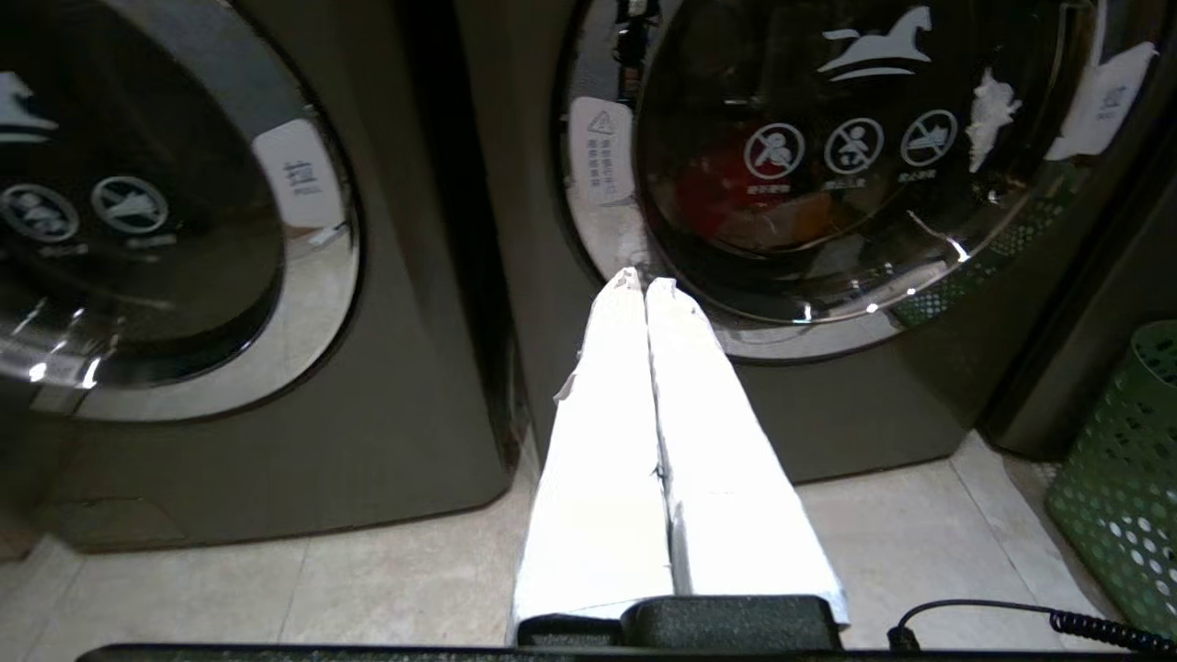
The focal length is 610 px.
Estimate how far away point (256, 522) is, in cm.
90.4
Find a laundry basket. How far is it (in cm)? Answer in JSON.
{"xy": [1114, 490], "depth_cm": 74.1}
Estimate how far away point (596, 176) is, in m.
0.56
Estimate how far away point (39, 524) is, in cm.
88.3
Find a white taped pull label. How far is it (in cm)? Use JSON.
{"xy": [602, 118], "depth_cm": 53.0}
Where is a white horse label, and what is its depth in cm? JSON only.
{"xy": [876, 47], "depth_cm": 51.7}
